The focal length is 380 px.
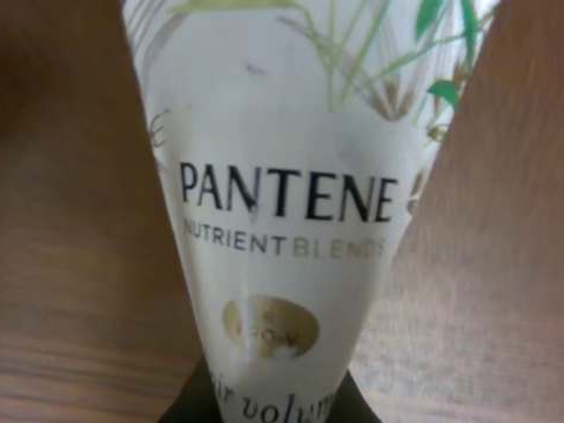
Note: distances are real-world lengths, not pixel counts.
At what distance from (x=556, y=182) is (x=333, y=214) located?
84 mm

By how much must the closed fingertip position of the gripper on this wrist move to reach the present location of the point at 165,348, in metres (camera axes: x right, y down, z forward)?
(-0.033, 0.010, 0.027)

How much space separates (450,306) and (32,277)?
0.13m

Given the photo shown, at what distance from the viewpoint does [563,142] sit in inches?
4.20

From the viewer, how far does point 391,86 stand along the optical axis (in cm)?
6.1

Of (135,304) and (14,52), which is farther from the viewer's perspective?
(135,304)

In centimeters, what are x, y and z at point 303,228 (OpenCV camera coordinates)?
(0.4, 0.3, 6.4)

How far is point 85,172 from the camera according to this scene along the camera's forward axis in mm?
100

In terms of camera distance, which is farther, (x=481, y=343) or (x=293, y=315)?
(x=481, y=343)

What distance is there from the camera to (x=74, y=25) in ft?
0.28

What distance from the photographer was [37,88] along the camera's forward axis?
9.1cm

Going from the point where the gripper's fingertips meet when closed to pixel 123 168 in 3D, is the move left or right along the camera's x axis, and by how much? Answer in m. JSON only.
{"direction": "left", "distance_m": 0.037}

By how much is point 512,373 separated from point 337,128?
124 millimetres

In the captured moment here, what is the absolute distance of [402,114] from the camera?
63 mm

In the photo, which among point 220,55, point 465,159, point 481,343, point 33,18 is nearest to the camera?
point 220,55

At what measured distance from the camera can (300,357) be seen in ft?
0.21

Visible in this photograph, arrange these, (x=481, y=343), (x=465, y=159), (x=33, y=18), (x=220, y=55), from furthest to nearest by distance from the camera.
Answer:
(x=481, y=343) > (x=465, y=159) > (x=33, y=18) > (x=220, y=55)

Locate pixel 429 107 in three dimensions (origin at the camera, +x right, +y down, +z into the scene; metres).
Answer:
(0.024, -0.017, 0.064)

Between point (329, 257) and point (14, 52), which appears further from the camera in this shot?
point (14, 52)

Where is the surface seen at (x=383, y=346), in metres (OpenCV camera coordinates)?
(0.034, 0.045, 0.128)

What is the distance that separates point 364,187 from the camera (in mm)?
64

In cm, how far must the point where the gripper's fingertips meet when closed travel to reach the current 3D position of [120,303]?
5.0

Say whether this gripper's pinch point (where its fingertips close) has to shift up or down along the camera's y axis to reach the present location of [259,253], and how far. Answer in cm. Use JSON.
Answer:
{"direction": "up", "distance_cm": 2.7}

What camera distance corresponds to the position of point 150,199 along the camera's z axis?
0.10m

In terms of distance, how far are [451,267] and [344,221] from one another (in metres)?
0.07

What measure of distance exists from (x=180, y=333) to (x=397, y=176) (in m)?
0.09

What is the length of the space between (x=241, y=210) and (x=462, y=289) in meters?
0.09
